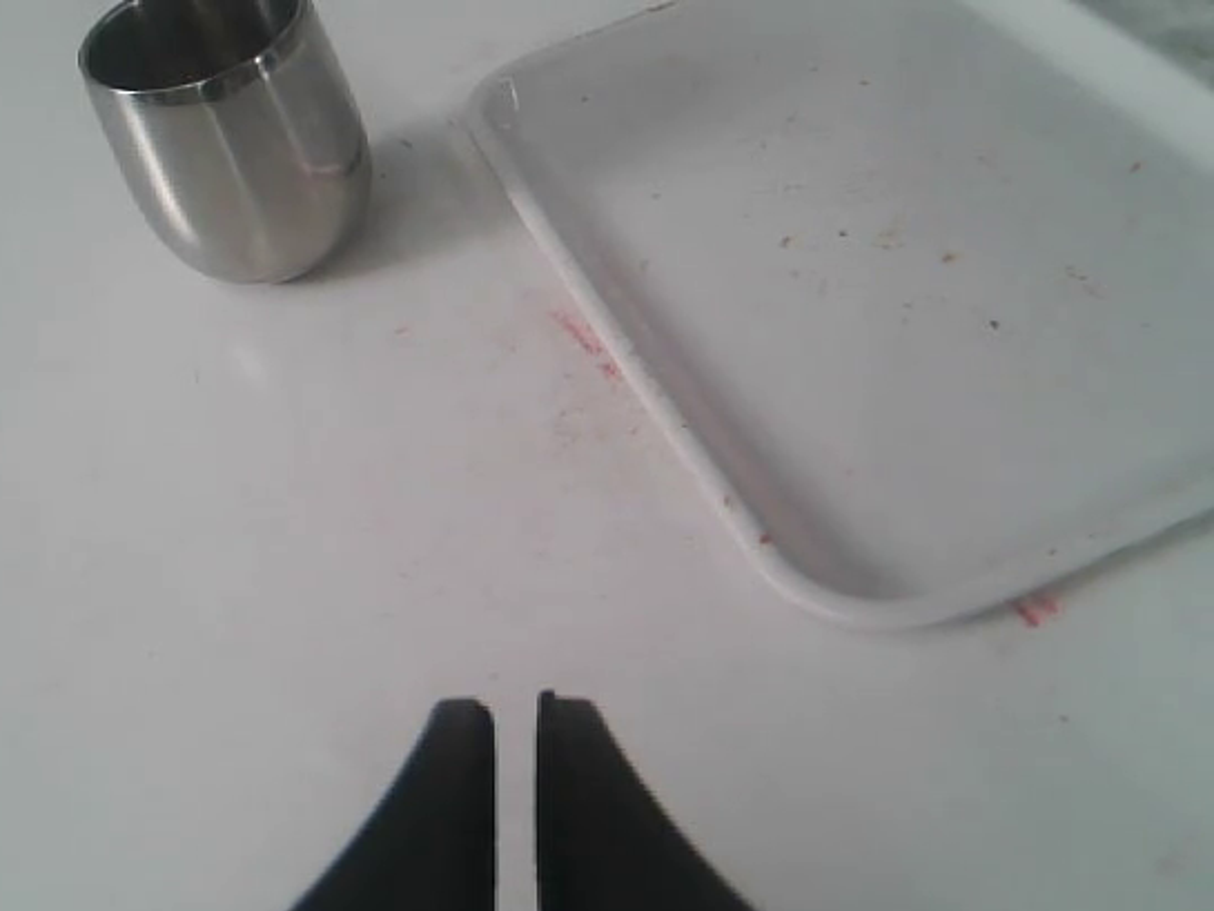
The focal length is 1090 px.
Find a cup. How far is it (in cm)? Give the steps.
Location: (230, 139)
Edge pixels: (123, 177), (346, 80)
Size in pixels = √((346 - 123)² + (177 - 80)²) = 243 px
Physical size ≈ 10.0 cm
Distance = focal length × physical size / size in pixels = 1090 × 10.0 / 243 = 44.9 cm
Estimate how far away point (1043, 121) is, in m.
0.481
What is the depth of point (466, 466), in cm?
40.2
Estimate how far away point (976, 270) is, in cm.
43.0
